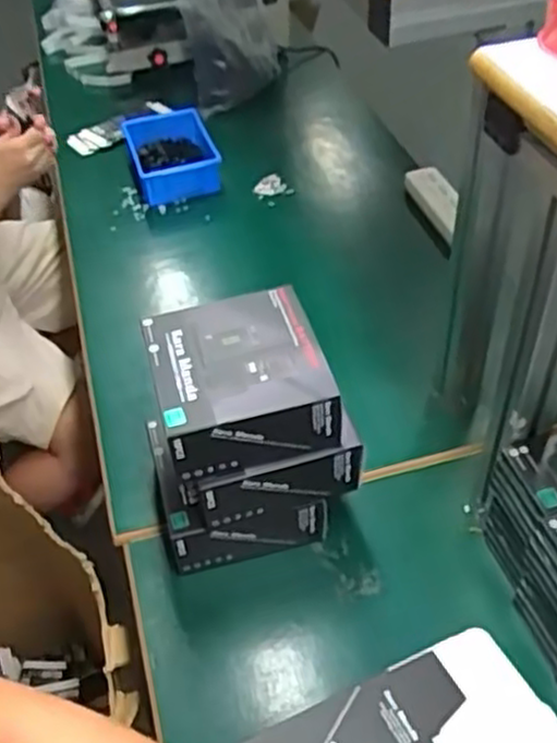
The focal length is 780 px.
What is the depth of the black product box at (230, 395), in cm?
74.2
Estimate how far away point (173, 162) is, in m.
1.306
